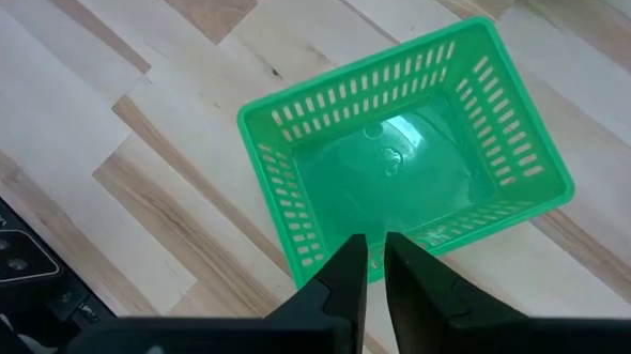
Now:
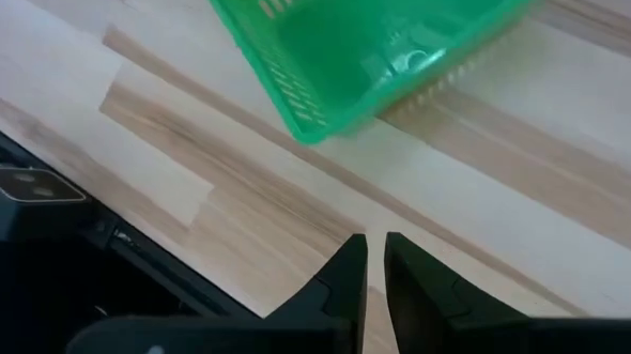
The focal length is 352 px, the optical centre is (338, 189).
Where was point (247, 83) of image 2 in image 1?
[250, 191]
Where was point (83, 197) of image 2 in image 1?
[57, 268]
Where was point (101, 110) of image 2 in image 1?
[93, 175]
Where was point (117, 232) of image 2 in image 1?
[82, 305]
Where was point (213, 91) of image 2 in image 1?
[215, 189]
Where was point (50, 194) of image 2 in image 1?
[25, 266]
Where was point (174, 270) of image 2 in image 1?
out of view
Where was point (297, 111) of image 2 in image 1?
[301, 256]
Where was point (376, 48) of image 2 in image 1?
[375, 192]
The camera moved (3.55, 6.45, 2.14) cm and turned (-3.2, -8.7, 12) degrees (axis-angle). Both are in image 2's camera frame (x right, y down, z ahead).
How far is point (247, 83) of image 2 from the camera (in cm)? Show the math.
In image 1: (250, 191)
Lens distortion: small
With the camera's turn undone = (250, 191) rotated by (3.2, 8.7, -12) degrees = (305, 184)
Disparity in y = 184 − 83 = 101 px
Pixels from centre = 184 − 189 = -5 px
Depth = (focal length × move down − pixels from centre × move ahead) / disparity = (352 × 6.45 − (-5) × 2.14) / 101 = (2270.4 − (-10.7)) / 101 = 2281.1 / 101 = 22.6 cm
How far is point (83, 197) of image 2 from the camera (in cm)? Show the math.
In image 1: (57, 268)
Lens distortion: small
With the camera's turn undone = (57, 268) rotated by (3.2, 8.7, -12) degrees = (156, 286)
Disparity in y = 286 − 197 = 89 px
Pixels from centre = 286 − 189 = 97 px
Depth = (focal length × move down − pixels from centre × move ahead) / disparity = (352 × 6.45 − 97 × 2.14) / 89 = (2270.4 − 207.58) / 89 = 2062.82 / 89 = 23.2 cm
